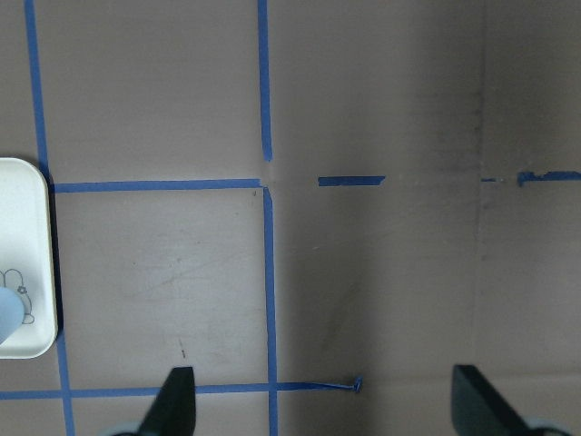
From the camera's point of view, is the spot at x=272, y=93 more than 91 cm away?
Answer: no
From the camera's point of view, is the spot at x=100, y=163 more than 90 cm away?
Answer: no
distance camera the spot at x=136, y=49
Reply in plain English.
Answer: It's roughly 43.8 cm from the lens.
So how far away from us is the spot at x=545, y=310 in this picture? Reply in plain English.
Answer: It's 49.1 cm away.
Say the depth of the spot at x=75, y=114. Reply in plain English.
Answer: About 44.5 cm.
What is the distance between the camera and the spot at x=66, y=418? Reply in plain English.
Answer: Depth: 49.0 cm.
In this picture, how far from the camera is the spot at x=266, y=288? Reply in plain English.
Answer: Roughly 47.7 cm.
